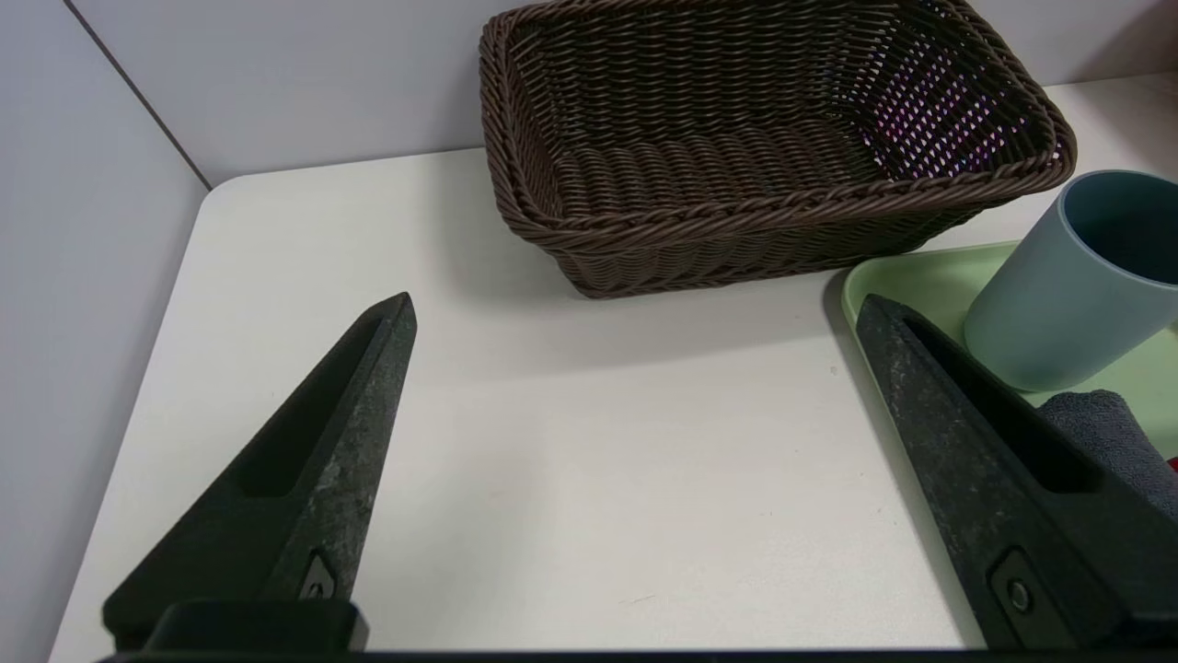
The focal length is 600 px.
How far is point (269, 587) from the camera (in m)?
0.063
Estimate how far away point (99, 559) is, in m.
0.299
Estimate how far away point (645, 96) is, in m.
0.419
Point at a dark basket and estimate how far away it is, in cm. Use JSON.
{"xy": [773, 139], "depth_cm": 43.8}
